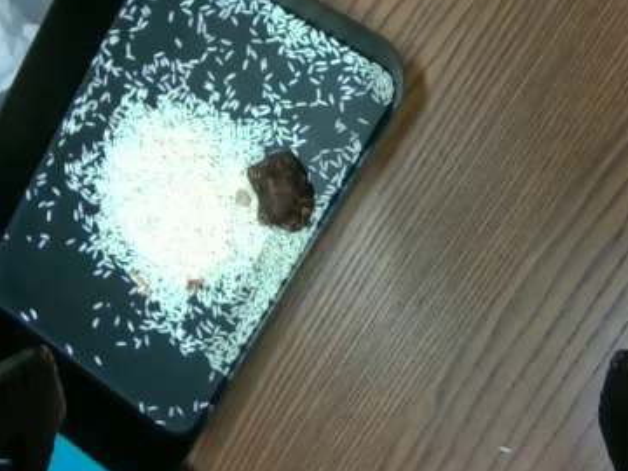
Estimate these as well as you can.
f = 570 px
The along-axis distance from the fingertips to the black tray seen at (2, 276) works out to 224 millimetres.
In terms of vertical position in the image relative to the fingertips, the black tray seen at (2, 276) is further up.
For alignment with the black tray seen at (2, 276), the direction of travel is left.
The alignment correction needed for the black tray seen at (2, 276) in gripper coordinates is 208 millimetres left and 137 millimetres down.
